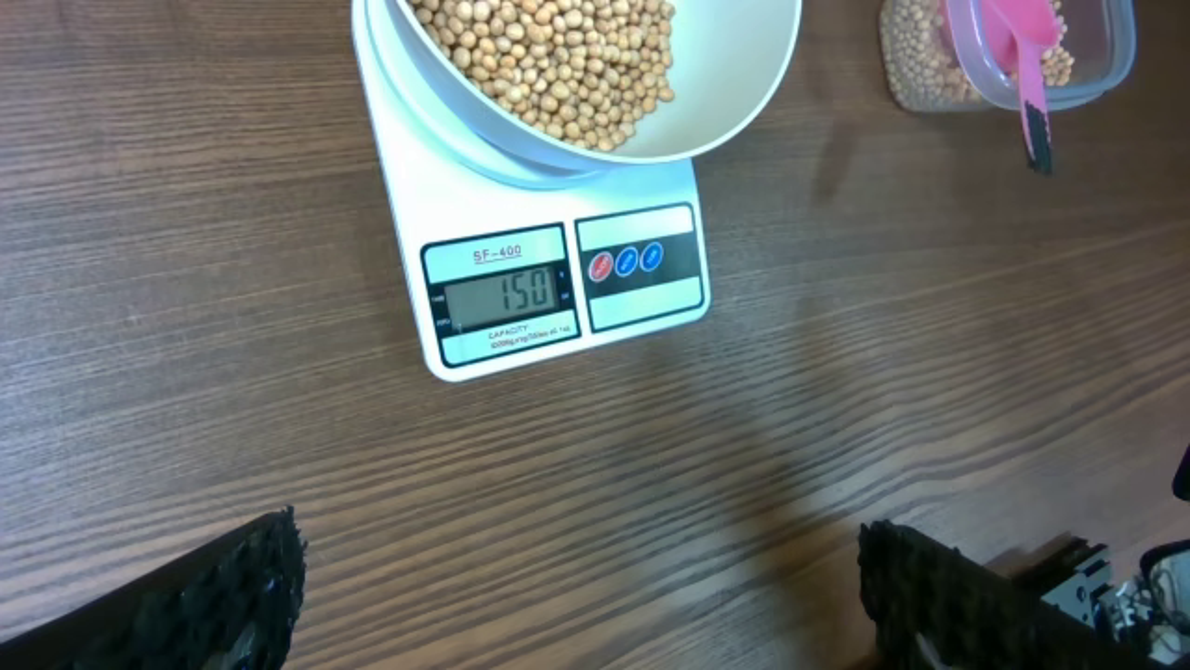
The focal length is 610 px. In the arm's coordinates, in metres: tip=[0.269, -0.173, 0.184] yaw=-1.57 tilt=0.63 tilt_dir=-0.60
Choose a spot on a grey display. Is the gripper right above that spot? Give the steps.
Grey display: pixel (510, 296)
Spot straight below the gripper: (428, 429)
Offset right in the image ≈ 0.032 m
Offset up in the image ≈ 0.061 m
Image right, in the arm's axes = (cos(yaw), sin(yaw)) = (cos(-1.57), sin(-1.57)) = (0.001, -1.000)
Image up, in the arm's axes = (-sin(yaw), cos(yaw)) = (1.000, 0.001)
Move = offset right · image right + offset up · image up = 0.032 · (0.001, -1.000) + 0.061 · (1.000, 0.001) = (0.061, -0.032) m
Target = tip + move = (0.269, -0.173) + (0.061, -0.032) = (0.330, -0.205) m
Length of the move = √(0.061² + (-0.032)²) = 0.069 m
Lined up (within 0.02 m)? 0.069 ≥ 0.02, so no
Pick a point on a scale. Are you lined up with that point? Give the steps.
Scale: pixel (555, 254)
Spot straight below the gripper: (428, 429)
Offset right in the image ≈ 0.052 m
Offset up in the image ≈ 0.082 m
Image right, in the arm's axes = (cos(yaw), sin(yaw)) = (cos(-1.57), sin(-1.57)) = (0.001, -1.000)
Image up, in the arm's axes = (-sin(yaw), cos(yaw)) = (1.000, 0.001)
Move = offset right · image right + offset up · image up = 0.052 · (0.001, -1.000) + 0.082 · (1.000, 0.001) = (0.082, -0.052) m
Target = tip + move = (0.269, -0.173) + (0.082, -0.052) = (0.351, -0.225) m
Length of the move = √(0.082² + (-0.052)²) = 0.097 m
Lined up (within 0.02 m)? 0.097 ≥ 0.02, so no
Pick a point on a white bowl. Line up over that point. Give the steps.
White bowl: pixel (733, 38)
Spot straight below the gripper: (428, 429)
Offset right in the image ≈ 0.114 m
Offset up in the image ≈ 0.172 m
Image right, in the arm's axes = (cos(yaw), sin(yaw)) = (cos(-1.57), sin(-1.57)) = (0.001, -1.000)
Image up, in the arm's axes = (-sin(yaw), cos(yaw)) = (1.000, 0.001)
Move = offset right · image right + offset up · image up = 0.114 · (0.001, -1.000) + 0.172 · (1.000, 0.001) = (0.172, -0.114) m
Target = tip + move = (0.269, -0.173) + (0.172, -0.114) = (0.441, -0.287) m
Length of the move = √(0.172² + (-0.114)²) = 0.206 m
Lined up before the move (within 0.02 m)? 0.206 ≥ 0.02, so no
